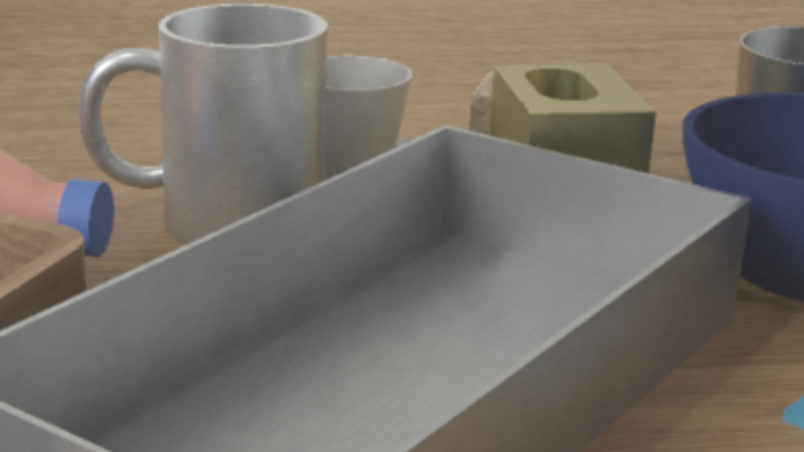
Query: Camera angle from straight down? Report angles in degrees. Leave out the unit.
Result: 68
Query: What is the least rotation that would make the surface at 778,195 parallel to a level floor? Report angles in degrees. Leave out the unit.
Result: 78
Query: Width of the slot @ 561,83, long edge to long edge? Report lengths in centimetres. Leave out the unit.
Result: 2.7
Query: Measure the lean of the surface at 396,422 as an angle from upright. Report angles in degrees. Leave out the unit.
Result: 90
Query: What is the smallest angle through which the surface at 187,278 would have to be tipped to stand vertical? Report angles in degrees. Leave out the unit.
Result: 0
